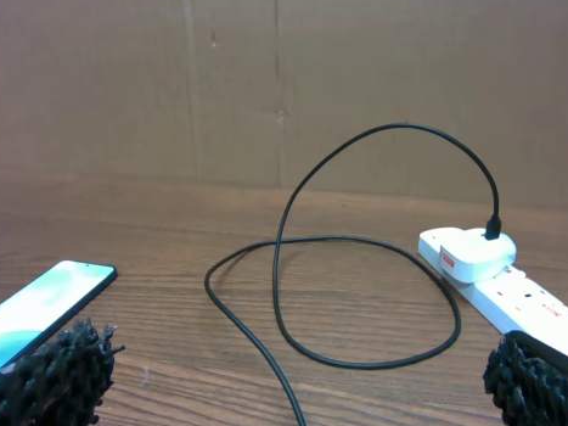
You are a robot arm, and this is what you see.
How far from the tips of my gripper is the white plug at (473,261)? Use a full sentence.
=> The separation between the fingertips and the white plug at (473,261) measures 12 inches.
what's the side-to-side gap from the fingers to the phone
Use a full sentence.
=> To be in line with the phone, the fingertips should slide 10 inches left.
What's the remaining forward stroke to the phone? Use a full sentence.
=> The forward distance from the fingertips along the approach axis to the phone is 8 inches.
